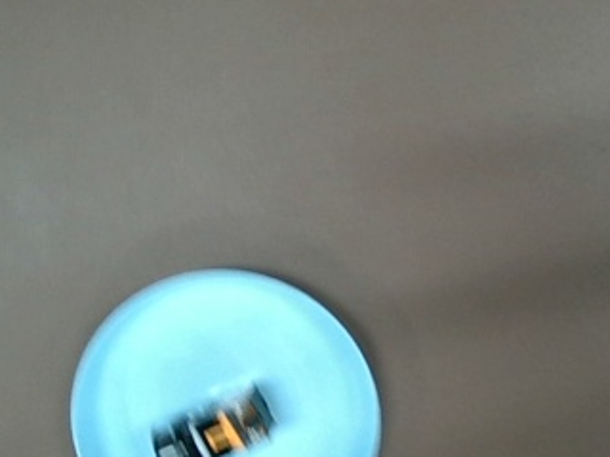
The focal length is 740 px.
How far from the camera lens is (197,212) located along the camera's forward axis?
46.1cm

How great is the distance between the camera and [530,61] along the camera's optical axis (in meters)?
0.44

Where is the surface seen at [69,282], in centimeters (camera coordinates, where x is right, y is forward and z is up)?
(-14.1, 46.8, -3.4)

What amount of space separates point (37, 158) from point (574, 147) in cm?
32.3

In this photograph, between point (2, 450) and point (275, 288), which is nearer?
point (275, 288)

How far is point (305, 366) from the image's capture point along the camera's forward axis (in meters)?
0.46

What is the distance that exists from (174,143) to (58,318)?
12.9 centimetres

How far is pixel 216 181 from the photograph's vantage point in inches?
18.04

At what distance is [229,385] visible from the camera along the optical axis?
0.46 metres

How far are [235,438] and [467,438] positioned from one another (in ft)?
0.49

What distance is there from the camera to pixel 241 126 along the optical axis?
0.46 m

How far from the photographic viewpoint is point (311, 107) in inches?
17.78

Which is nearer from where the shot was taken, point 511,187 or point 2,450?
point 511,187

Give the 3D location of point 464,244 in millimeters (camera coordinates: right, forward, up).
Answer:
(99, 453, -10)

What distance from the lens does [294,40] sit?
0.45 meters

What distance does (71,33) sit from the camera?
0.46 m

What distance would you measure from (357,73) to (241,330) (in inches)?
6.71

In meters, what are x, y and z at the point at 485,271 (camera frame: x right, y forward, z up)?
(0.113, 0.453, -0.027)

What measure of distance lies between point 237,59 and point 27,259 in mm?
174

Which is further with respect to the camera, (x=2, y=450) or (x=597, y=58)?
(x=2, y=450)

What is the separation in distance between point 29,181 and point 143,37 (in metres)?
0.11
